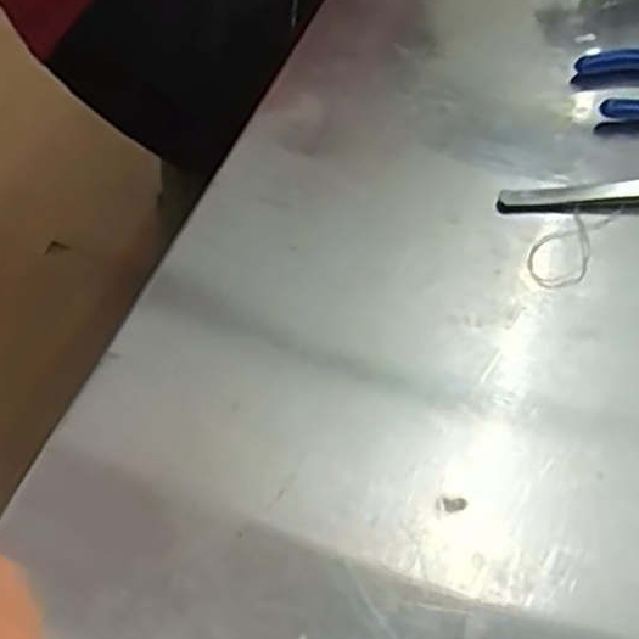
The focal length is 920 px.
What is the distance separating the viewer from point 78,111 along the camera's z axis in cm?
134.4

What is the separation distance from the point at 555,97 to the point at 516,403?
19.0cm

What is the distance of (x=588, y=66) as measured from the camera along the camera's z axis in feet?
1.566

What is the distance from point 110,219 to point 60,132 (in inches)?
5.84

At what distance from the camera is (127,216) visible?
133.4 centimetres

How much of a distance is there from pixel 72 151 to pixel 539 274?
109.1 cm

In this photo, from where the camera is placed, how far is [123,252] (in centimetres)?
134.9

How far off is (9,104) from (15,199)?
14.0 cm

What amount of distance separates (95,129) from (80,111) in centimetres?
3.2

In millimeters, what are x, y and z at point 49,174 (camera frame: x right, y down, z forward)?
(-390, -209, 1382)

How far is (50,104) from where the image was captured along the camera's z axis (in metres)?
1.377

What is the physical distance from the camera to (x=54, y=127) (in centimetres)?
137.4

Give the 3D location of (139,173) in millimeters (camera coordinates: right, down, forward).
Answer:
(-248, -201, 1308)

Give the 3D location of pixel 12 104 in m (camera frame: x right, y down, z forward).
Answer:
(-0.447, -0.315, 1.405)

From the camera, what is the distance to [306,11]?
2.422 ft

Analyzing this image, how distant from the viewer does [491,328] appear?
36.7cm

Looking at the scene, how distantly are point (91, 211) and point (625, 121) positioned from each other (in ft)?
3.341

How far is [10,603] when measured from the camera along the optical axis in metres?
0.216
